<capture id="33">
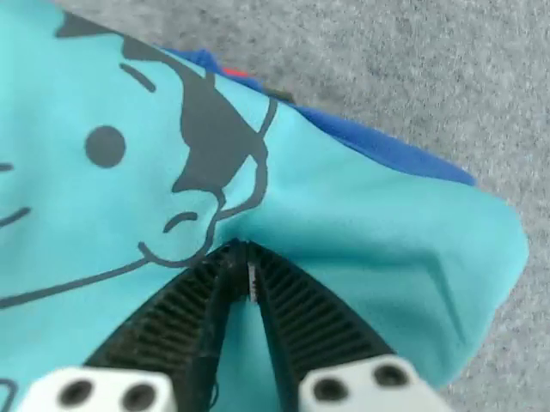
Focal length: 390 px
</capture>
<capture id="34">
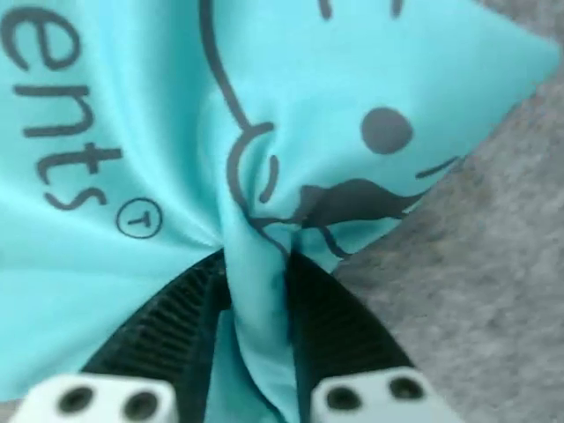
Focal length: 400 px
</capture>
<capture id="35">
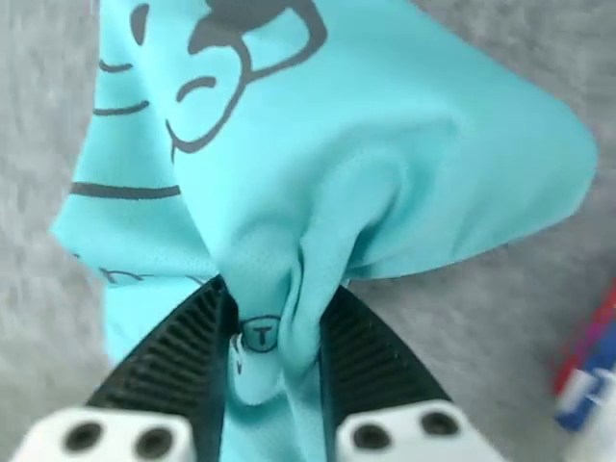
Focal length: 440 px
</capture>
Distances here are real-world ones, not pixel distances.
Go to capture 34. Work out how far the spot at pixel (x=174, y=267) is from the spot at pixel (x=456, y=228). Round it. ~8cm.
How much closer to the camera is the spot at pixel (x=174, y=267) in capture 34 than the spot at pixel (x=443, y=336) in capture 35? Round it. 9cm.
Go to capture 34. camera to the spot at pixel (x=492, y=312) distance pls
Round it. ~12cm.
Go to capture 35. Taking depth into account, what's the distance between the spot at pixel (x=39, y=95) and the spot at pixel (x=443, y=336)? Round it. ~21cm.
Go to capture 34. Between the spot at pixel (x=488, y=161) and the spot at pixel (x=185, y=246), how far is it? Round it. ~9cm.
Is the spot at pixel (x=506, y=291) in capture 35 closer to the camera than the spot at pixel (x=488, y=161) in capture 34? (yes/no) No.
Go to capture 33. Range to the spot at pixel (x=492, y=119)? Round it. ~24cm.
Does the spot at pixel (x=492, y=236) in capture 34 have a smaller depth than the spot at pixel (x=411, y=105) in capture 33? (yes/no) Yes.
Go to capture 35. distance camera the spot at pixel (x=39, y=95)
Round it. ~18cm.
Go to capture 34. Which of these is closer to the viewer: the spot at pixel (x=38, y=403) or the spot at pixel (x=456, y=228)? The spot at pixel (x=38, y=403).
